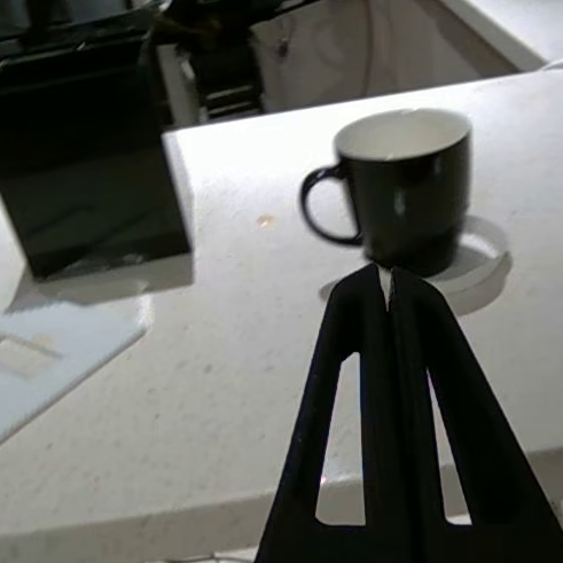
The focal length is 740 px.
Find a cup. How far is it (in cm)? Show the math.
Pixel: (408, 224)
Edges: (325, 167), (468, 201)
Apparent size = √((468 - 325)² + (201 - 167)²) = 147 px
Actual size ≈ 10.0 cm
Depth = focal length · actual size / apparent size = 740 · 10.0 / 147 = 50.3 cm
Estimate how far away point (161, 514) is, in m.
0.384
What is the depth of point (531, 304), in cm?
48.9
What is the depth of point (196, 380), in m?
0.472
